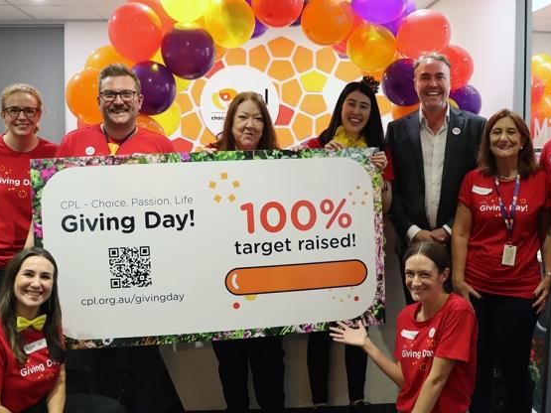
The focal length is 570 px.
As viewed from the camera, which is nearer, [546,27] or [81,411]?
[81,411]

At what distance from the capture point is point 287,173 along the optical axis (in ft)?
7.26

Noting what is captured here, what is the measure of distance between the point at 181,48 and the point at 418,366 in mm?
2221

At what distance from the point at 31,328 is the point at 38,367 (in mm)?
131

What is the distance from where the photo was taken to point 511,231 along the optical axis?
6.90 ft

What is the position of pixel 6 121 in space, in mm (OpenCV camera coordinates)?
(-1149, -363, 2492)

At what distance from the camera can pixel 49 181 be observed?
7.10ft

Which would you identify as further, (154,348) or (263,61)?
(263,61)

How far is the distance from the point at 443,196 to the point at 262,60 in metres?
3.76

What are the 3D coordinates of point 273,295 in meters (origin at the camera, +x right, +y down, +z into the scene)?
(-0.01, 0.35, 2.21)

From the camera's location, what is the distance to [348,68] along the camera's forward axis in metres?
5.79

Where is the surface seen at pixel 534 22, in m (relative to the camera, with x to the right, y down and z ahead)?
(1.55, -1.10, 3.30)

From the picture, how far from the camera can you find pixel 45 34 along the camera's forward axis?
18.3 feet

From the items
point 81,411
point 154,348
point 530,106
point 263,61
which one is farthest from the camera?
point 263,61

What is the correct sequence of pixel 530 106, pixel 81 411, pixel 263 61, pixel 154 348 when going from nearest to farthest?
pixel 81 411
pixel 154 348
pixel 530 106
pixel 263 61

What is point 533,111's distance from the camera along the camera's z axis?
310 cm

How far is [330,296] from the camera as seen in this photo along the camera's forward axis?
2218 millimetres

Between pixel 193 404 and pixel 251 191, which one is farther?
pixel 193 404

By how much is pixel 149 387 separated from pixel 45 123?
149 inches

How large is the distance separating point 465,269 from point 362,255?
1.35 feet

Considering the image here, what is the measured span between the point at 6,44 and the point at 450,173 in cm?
483

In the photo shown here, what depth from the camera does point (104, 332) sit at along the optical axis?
7.20 ft

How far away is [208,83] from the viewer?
5.66 metres
